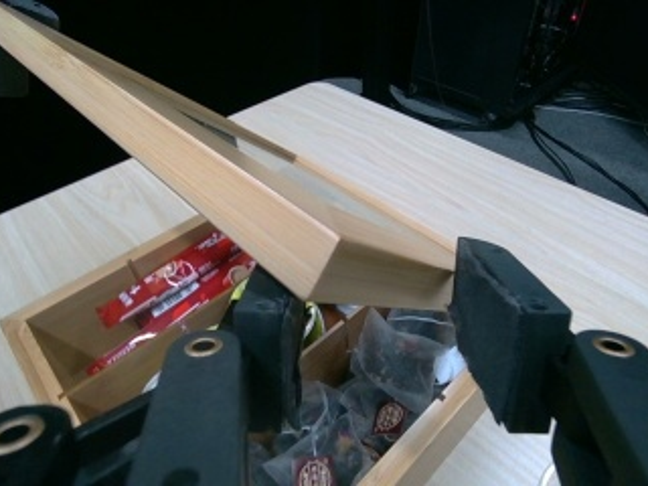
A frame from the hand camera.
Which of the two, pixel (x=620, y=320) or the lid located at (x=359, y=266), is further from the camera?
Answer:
Pixel (x=620, y=320)
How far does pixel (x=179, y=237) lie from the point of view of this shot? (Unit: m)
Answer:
0.318 m
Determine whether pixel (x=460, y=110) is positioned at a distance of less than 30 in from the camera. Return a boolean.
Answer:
False
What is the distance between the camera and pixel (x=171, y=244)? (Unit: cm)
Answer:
31.6 cm
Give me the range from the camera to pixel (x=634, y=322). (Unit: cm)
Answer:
33.2 cm
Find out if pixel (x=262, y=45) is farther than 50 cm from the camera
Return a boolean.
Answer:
True
